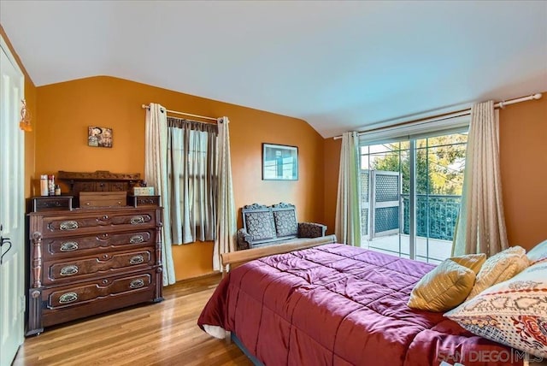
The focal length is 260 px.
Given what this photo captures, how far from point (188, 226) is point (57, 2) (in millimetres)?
2608

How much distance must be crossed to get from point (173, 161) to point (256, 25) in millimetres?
2037

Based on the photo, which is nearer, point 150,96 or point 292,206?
point 150,96

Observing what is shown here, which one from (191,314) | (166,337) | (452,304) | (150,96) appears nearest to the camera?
(452,304)

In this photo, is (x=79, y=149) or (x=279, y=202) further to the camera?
(x=279, y=202)

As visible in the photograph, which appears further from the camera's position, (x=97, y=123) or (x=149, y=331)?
(x=97, y=123)

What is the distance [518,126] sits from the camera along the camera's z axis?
289cm

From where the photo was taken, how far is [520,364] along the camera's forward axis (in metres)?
0.92

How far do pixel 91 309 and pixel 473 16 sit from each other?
13.9ft

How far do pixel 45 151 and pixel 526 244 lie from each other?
5282 millimetres

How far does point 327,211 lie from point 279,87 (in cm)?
273

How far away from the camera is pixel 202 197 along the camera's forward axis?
3.73 meters

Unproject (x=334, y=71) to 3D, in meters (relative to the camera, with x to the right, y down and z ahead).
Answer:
(0.70, -1.28, 2.96)

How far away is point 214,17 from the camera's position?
2.11 meters

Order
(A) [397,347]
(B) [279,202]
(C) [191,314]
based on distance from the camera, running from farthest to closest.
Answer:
(B) [279,202] → (C) [191,314] → (A) [397,347]

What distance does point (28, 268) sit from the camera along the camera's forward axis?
2.31 metres

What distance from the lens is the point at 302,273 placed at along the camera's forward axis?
193cm

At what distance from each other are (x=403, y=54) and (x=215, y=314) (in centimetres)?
295

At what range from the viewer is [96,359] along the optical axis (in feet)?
6.49

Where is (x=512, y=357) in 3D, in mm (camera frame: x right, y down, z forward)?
(871, 634, 943)

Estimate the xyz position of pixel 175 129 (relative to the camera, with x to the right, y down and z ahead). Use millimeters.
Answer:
(-1335, -729, 3529)

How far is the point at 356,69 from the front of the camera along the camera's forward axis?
2.88 m

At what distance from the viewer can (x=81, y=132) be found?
2949 mm
